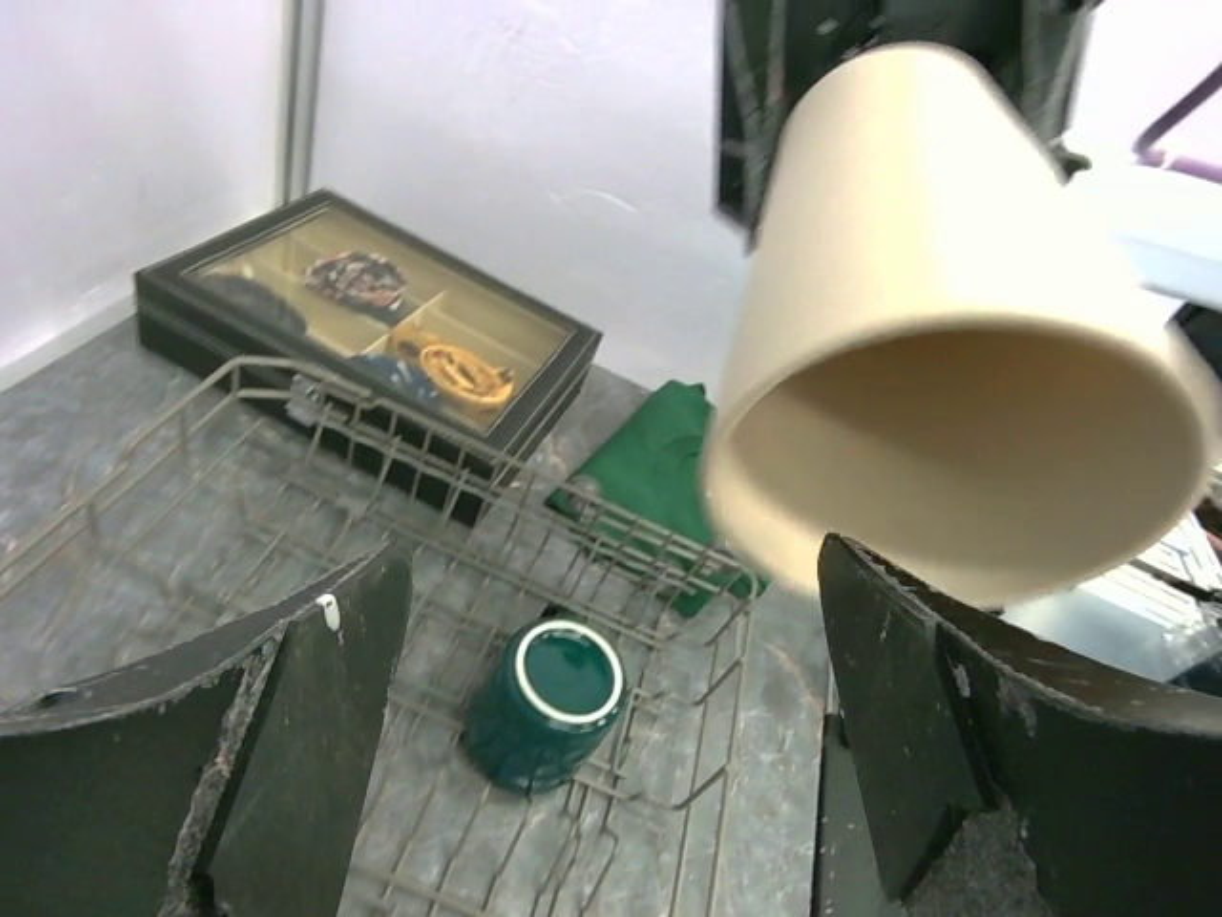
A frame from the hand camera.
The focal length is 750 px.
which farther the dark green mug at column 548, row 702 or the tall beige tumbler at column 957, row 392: the dark green mug
